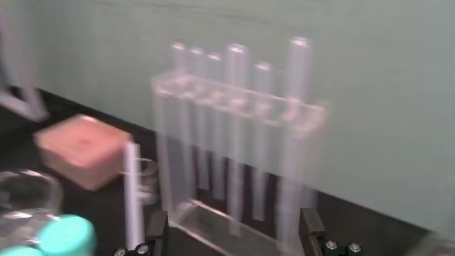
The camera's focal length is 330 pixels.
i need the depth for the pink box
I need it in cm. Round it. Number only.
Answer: 45
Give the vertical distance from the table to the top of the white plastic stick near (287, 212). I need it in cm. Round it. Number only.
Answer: 24
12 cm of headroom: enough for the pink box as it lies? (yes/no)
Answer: Yes
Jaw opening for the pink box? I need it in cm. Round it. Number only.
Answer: 10
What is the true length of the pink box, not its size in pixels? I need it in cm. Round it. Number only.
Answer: 14
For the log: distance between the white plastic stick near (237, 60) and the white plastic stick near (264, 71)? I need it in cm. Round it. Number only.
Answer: 2
